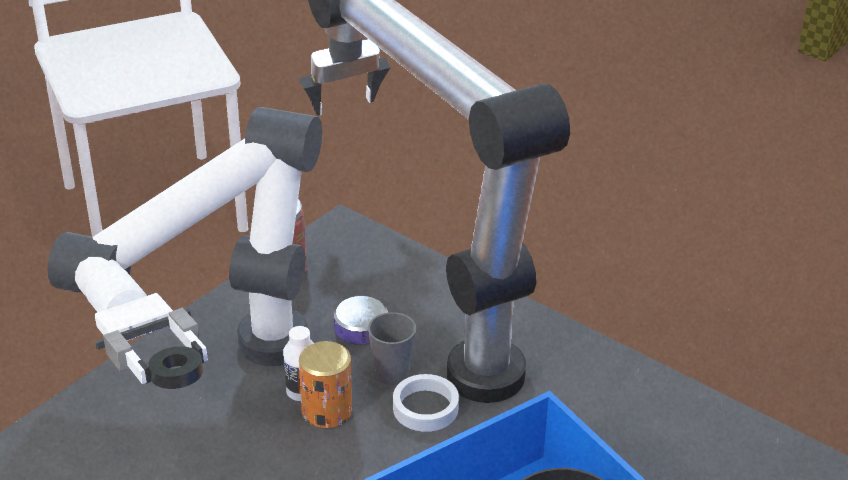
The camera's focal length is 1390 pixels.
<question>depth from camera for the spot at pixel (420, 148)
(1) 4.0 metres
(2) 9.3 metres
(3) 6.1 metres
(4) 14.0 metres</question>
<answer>1</answer>
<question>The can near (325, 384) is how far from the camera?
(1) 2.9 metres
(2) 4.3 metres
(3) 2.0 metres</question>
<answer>3</answer>
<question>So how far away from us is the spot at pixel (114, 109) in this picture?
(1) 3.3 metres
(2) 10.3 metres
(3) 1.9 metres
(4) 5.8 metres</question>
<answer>1</answer>
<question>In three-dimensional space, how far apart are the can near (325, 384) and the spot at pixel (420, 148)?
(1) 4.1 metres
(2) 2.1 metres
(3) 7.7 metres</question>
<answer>2</answer>
